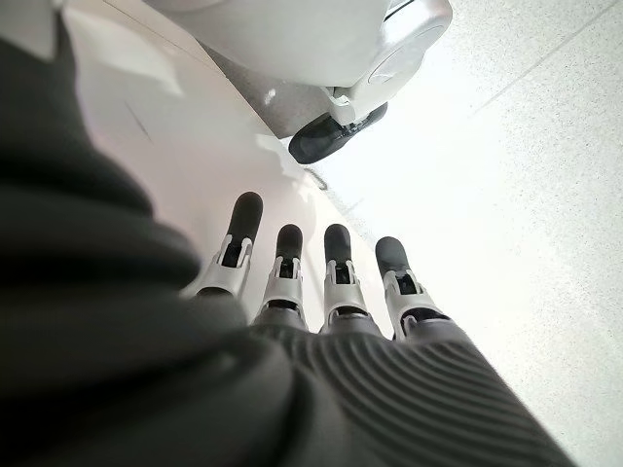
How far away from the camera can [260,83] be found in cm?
48.2

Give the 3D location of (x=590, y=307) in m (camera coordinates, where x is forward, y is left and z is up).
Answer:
(0.467, -0.504, -0.118)

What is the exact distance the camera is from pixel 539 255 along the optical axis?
46.7 cm

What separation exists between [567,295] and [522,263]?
92 millimetres

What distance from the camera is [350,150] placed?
18.98 inches

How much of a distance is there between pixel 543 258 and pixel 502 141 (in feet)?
0.664

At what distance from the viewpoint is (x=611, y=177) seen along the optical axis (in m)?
0.422

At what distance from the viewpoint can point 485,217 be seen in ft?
1.538

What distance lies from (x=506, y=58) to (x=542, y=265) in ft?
1.069

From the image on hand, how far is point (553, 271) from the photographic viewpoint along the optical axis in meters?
0.468

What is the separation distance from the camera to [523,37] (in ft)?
1.337

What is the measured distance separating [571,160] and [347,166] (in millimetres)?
334

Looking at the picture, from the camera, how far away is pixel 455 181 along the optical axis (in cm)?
46.5

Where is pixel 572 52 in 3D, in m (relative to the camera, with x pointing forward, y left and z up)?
(0.399, -0.413, 0.266)

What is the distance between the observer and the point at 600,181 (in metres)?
0.426

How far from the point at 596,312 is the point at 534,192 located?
234 millimetres

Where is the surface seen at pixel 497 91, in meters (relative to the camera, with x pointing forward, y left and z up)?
(0.427, -0.316, 0.215)

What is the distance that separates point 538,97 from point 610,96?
0.336ft
